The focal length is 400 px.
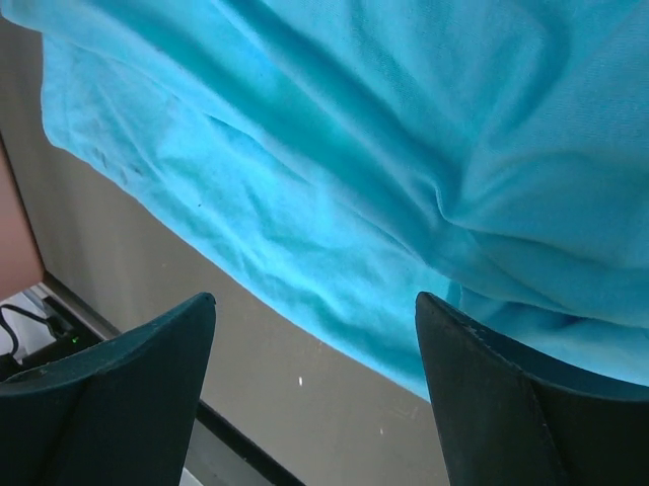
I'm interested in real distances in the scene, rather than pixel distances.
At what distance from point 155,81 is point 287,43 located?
0.10 m

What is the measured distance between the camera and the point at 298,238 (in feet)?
0.67

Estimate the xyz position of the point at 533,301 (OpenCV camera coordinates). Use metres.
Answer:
(0.071, 0.019, 0.133)

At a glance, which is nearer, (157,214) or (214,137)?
(214,137)

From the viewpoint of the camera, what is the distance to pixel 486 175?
13.3 centimetres

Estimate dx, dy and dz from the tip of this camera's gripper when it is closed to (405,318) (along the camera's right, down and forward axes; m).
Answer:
(0.042, 0.014, 0.038)

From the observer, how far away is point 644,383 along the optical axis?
13.1 centimetres

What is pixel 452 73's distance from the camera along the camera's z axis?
0.13 meters

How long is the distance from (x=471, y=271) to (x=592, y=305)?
0.04 metres

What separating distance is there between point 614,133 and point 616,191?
0.055 ft

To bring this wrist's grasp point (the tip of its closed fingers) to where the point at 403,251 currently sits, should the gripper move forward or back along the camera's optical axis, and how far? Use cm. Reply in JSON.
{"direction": "forward", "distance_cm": 2.0}

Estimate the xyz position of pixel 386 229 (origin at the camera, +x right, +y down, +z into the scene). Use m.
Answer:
(0.026, -0.007, 0.163)

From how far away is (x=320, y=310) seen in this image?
214 millimetres

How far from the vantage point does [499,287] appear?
141 millimetres

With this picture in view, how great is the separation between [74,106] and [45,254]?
291 mm

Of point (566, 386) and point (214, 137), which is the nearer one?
point (566, 386)

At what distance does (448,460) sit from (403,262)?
8.1 centimetres

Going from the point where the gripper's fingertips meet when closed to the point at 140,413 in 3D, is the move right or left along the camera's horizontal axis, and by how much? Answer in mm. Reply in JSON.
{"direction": "left", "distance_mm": 37}

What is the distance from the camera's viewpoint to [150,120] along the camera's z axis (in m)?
0.24

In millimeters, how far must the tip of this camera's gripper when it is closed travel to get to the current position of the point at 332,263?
51

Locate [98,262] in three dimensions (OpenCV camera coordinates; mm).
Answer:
(-226, 16, 395)

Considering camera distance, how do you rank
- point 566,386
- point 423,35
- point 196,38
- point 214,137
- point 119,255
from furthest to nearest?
point 119,255 → point 214,137 → point 196,38 → point 423,35 → point 566,386

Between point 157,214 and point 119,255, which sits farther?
point 119,255

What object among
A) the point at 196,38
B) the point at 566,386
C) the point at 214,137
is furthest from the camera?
the point at 214,137

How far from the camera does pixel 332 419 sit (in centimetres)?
26.7

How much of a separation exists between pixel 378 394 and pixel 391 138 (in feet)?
0.49

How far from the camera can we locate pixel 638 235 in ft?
0.37
